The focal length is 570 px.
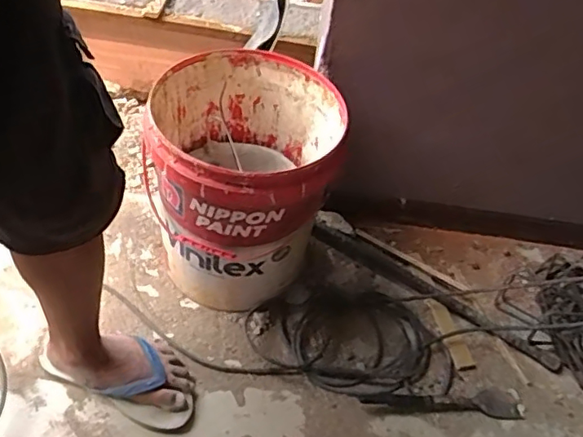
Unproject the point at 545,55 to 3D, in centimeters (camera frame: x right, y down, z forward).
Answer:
(45.0, -29.4, 105.1)

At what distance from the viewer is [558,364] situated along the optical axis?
1.11 m

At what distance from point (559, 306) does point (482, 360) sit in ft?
0.69

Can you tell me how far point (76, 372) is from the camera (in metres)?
0.91

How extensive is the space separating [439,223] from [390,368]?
15.36 inches

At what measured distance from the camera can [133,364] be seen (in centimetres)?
90.9

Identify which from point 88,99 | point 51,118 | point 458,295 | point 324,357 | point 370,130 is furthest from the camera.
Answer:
point 370,130

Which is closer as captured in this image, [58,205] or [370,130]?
[58,205]

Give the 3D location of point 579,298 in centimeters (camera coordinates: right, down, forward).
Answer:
(54.2, 14.8, 116.3)

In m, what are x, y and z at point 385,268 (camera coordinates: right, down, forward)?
(0.186, 0.098, 1.194)

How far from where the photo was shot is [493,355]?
43.39 inches

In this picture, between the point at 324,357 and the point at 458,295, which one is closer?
the point at 324,357

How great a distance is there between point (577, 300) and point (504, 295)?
13.1cm

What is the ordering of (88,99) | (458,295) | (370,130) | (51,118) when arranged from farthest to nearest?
(370,130), (458,295), (88,99), (51,118)

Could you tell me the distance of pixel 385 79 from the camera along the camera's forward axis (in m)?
1.29

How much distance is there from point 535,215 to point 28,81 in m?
1.11

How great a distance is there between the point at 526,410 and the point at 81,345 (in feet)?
2.47

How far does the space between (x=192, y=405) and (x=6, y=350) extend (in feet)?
1.08

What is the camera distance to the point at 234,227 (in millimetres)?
866

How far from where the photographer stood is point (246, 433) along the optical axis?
0.93 m

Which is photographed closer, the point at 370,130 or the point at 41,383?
the point at 41,383

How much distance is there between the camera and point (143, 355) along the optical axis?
94.0cm

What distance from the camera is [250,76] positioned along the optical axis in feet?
3.33
